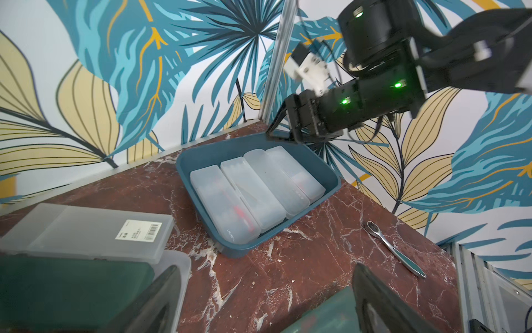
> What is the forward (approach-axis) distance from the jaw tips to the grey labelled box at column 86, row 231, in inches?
6.0 inches.
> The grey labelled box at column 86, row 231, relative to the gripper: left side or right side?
Left.
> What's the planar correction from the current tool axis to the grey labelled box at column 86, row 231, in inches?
Left 10.9 inches, down 5.0 inches.
